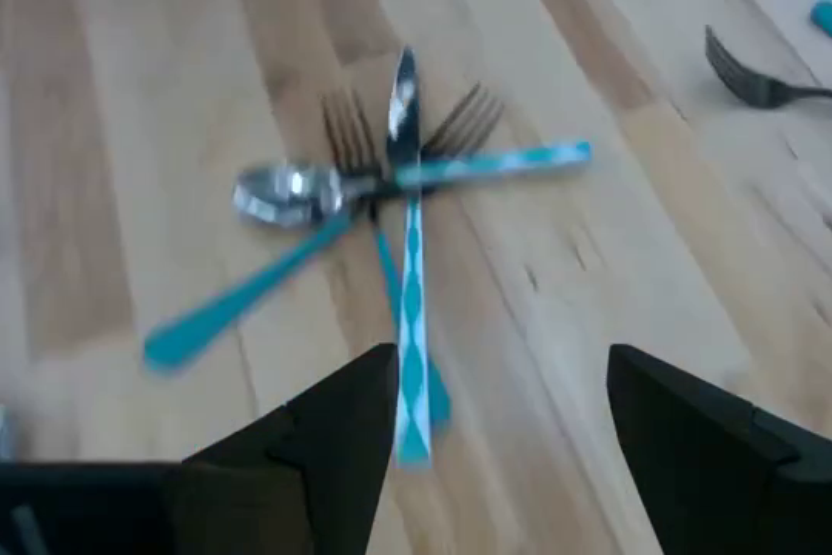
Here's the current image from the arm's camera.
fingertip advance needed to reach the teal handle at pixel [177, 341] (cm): 10.6
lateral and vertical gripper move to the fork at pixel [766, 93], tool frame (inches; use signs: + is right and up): 6.5, 2.2
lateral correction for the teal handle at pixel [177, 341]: left
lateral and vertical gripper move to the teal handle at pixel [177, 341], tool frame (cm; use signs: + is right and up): -14.0, -5.1
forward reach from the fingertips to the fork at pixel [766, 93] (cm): 21.1
